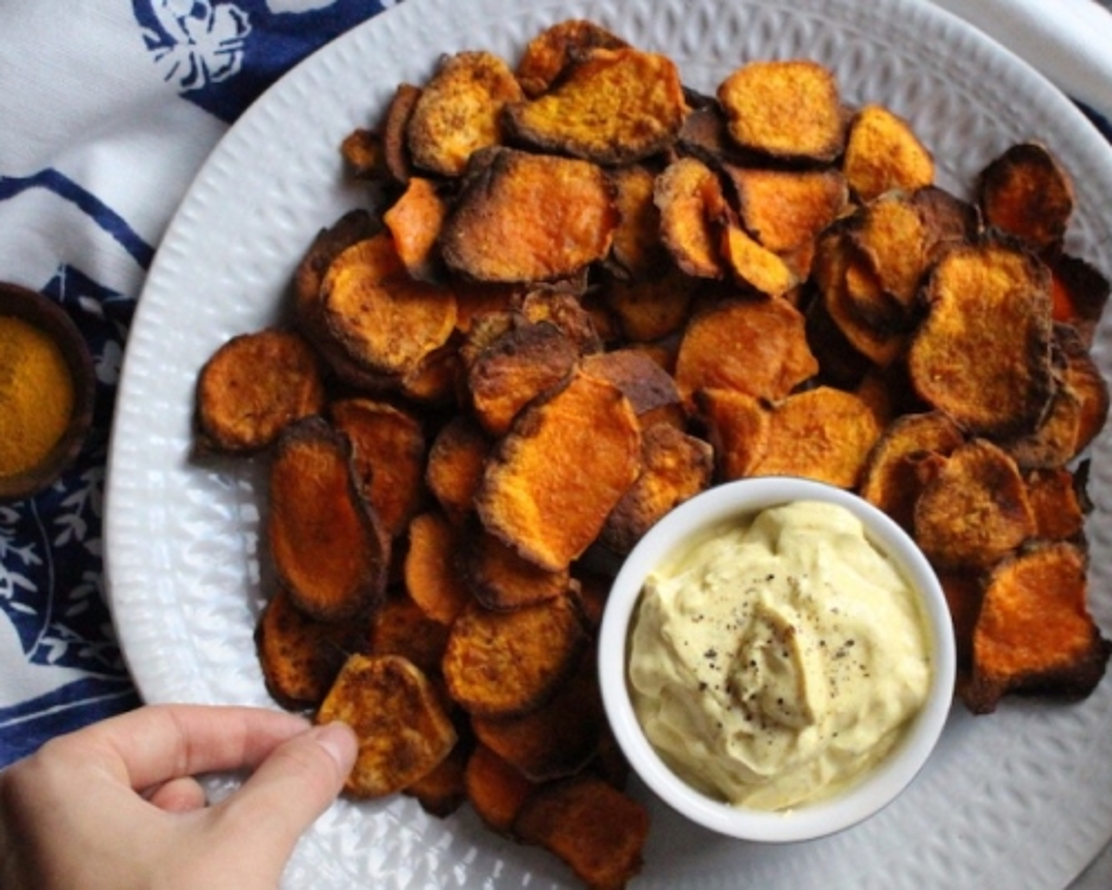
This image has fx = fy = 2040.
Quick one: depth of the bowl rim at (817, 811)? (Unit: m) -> 0.493 metres
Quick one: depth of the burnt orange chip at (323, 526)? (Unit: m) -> 0.547 metres
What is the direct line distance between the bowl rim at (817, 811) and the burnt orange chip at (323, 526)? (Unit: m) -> 0.152 metres
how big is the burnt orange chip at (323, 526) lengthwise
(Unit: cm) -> 5.4 centimetres
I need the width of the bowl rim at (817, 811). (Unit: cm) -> 8.8 centimetres
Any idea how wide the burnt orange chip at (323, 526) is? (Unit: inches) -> 1.2 inches
